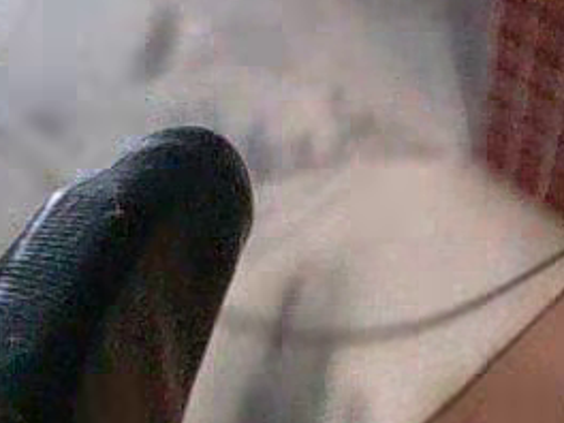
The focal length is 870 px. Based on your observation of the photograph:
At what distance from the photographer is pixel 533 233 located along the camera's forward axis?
0.942m

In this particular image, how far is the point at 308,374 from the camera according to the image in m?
0.881

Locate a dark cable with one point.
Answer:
(468, 308)

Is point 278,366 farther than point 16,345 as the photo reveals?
Yes

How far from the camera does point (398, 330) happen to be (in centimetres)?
89.5

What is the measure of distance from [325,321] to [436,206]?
0.185 meters

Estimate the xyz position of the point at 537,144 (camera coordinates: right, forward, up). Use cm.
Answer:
(27.2, 90.4, 7.1)

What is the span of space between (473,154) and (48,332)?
0.976m

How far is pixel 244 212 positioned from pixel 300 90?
0.998 meters

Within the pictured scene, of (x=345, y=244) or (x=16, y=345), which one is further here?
(x=345, y=244)

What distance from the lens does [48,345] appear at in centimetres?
6.6

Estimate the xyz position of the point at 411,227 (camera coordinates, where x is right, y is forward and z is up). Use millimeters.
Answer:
(142, 958, -17)

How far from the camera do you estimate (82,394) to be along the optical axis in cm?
6.7

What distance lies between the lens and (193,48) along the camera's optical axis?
1.153 m

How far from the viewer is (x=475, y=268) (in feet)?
3.032

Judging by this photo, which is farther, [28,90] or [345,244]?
[28,90]

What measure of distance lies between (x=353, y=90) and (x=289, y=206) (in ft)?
0.626

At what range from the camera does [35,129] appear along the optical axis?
3.550 ft
